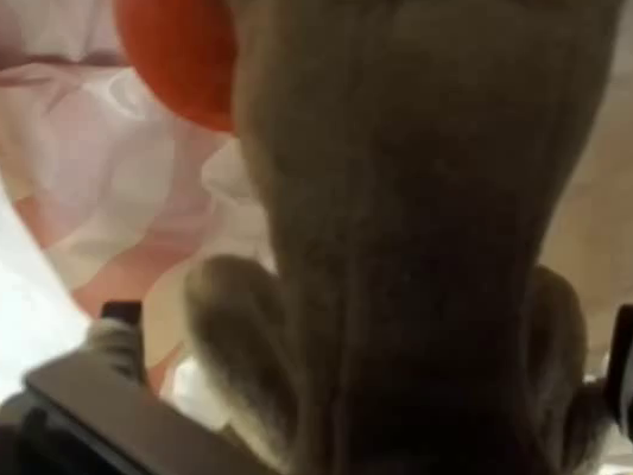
real distance the point at (76, 17) to the point at (57, 170): 2.4 in.
real distance the point at (353, 30) to the point at (119, 188): 8.6 in.
real distance the point at (169, 469) to the point at (160, 286): 9.4 in.
depth to the point at (625, 394): 6.5 in.
the point at (160, 286) depth estimate: 13.0 in.
farther object (the point at (57, 170) | the point at (169, 469)): The point at (57, 170).
shallower of the point at (119, 188) and the point at (353, 30): The point at (353, 30).
